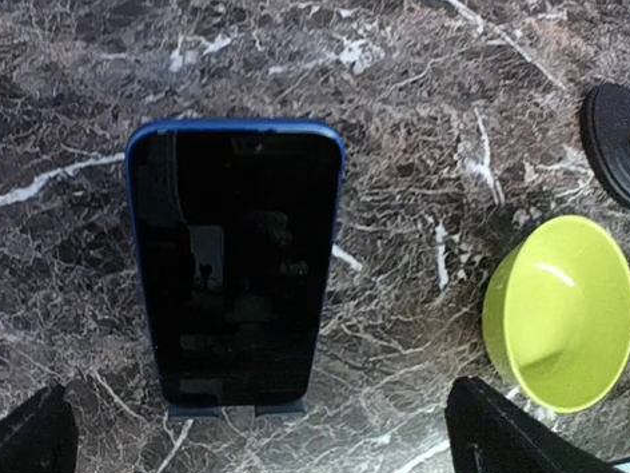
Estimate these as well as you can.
1. Estimate the distance from the fingertips to the blue-edged phone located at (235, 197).
That's about 3.0 in.
2. Estimate the distance from the fingertips to the black stand located at (621, 132).
That's about 14.4 in.
